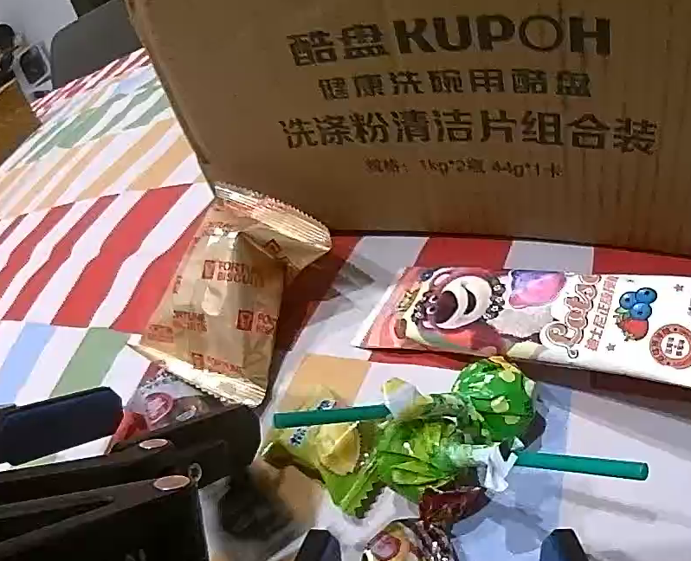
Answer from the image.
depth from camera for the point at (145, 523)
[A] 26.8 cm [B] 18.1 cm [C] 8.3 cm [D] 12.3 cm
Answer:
[C] 8.3 cm
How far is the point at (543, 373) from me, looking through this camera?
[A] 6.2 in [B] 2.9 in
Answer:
[A] 6.2 in
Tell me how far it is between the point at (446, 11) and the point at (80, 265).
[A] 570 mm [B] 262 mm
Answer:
[B] 262 mm
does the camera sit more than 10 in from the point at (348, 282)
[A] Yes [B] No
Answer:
[B] No
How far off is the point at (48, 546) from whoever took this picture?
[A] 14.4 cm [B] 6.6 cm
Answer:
[B] 6.6 cm
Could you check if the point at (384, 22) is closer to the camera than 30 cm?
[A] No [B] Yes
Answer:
[B] Yes
